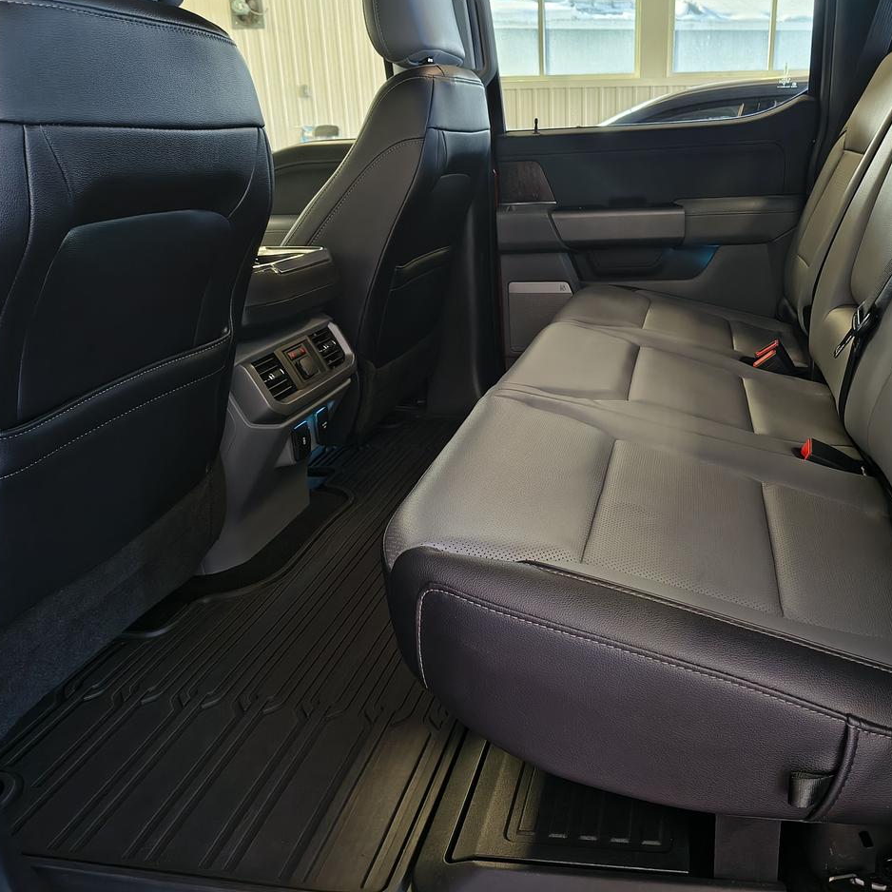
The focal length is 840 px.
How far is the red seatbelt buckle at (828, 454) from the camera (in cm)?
122.2
